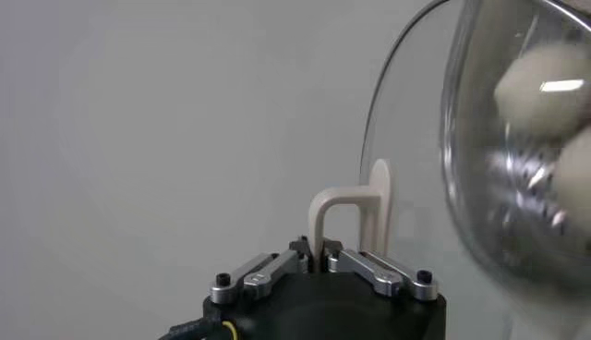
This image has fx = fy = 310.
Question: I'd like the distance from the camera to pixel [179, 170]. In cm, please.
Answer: 58.4 cm

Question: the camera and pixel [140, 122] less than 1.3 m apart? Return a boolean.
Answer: True

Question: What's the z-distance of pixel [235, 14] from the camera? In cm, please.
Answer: 52.3 cm

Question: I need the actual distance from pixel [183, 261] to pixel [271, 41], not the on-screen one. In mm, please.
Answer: 450 mm

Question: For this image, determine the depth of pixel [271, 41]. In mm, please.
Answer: 519 mm

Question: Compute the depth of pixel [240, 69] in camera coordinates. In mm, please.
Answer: 536 mm

